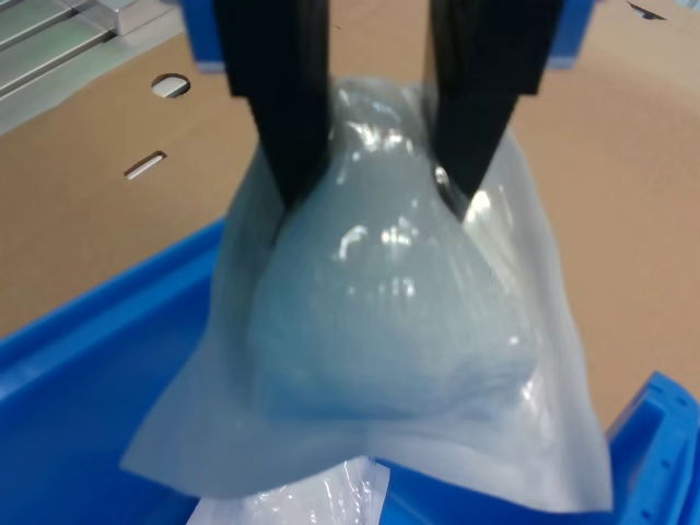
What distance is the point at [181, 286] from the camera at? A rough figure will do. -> 18 cm.
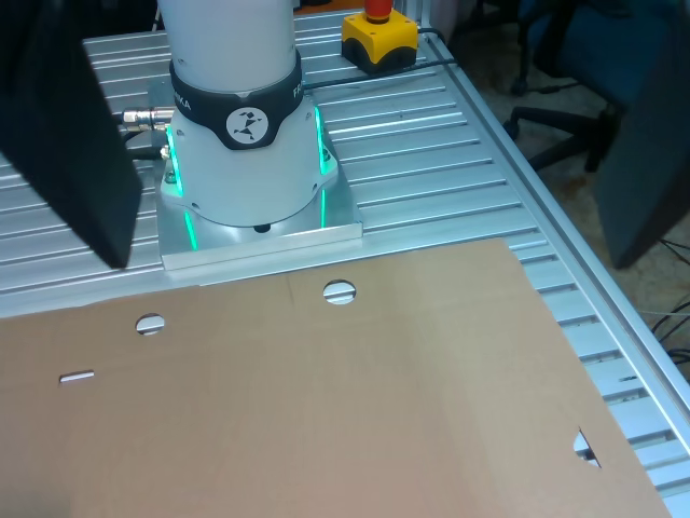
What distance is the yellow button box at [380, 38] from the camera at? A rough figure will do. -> 87 cm.
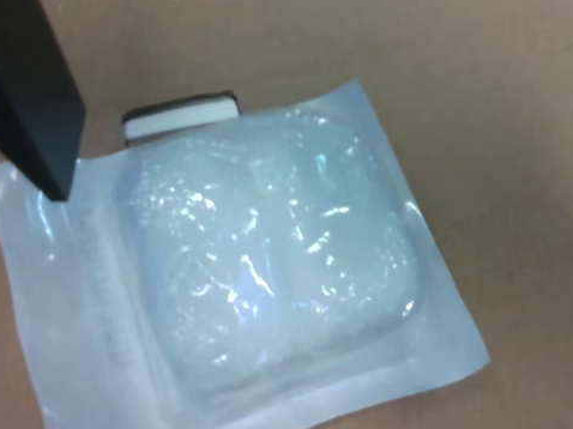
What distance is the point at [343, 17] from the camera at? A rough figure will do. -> 19 cm.
